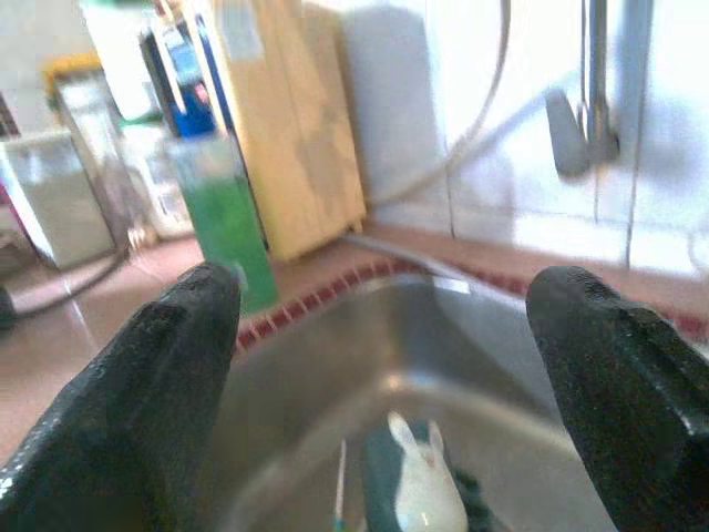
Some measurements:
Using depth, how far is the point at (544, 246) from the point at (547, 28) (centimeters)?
19.6 centimeters
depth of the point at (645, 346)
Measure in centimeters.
6.7 centimeters
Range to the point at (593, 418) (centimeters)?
7.7 centimeters
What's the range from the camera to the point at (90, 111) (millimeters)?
809 millimeters
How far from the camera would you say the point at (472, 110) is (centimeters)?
44.5 centimeters
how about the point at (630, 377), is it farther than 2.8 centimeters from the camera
yes
